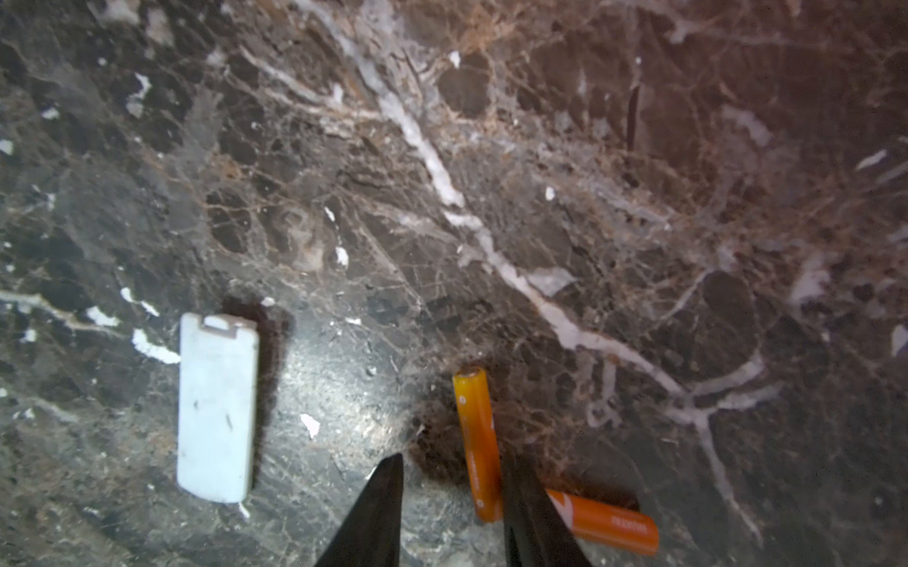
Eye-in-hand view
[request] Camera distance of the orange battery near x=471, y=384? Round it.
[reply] 4 inches
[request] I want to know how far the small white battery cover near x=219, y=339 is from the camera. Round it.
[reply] 4 inches
